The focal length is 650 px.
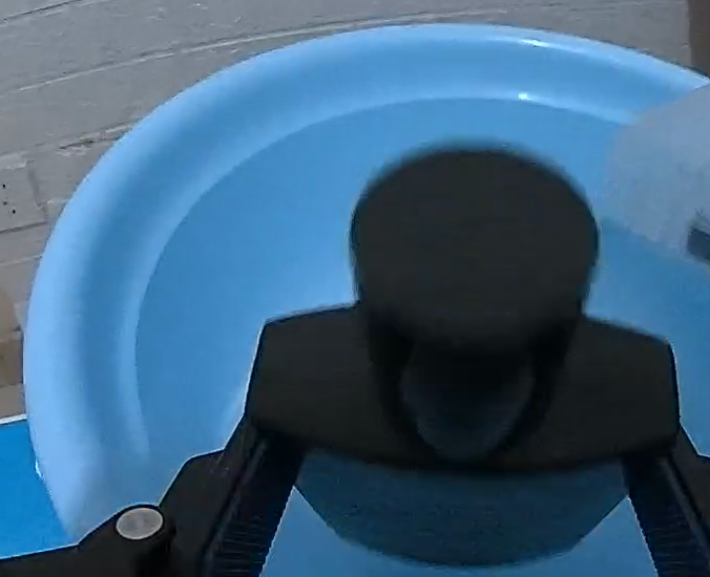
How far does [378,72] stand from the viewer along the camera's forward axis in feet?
0.79

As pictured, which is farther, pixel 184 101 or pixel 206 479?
pixel 184 101

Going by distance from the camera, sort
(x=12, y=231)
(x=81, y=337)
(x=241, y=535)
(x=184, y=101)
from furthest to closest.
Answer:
(x=12, y=231) → (x=184, y=101) → (x=81, y=337) → (x=241, y=535)

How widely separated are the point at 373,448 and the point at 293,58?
0.17 m

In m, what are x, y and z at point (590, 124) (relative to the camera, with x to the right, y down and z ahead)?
(0.095, -0.067, 0.243)

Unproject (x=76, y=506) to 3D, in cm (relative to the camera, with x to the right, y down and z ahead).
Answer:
(-5.2, 4.0, 10.5)

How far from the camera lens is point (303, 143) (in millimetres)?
235

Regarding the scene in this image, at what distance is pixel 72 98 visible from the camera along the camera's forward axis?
0.63 meters

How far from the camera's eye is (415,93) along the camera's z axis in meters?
0.25

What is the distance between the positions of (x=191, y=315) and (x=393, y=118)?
0.11 metres

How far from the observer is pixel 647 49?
808 millimetres

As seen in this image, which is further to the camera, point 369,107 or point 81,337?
point 369,107

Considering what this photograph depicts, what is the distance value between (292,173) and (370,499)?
153mm

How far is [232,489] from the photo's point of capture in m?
0.09

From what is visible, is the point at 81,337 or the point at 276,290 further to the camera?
the point at 276,290

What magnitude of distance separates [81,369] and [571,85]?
0.691ft

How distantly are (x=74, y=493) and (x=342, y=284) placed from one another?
0.16m

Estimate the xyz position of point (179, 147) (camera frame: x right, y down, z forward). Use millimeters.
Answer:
(-58, -44, 199)

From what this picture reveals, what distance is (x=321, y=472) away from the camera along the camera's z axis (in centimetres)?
10.3

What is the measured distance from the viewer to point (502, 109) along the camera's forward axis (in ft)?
0.82

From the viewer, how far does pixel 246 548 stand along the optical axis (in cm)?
8.8

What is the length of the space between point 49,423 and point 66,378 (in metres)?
0.01

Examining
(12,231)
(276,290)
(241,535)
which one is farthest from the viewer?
(12,231)
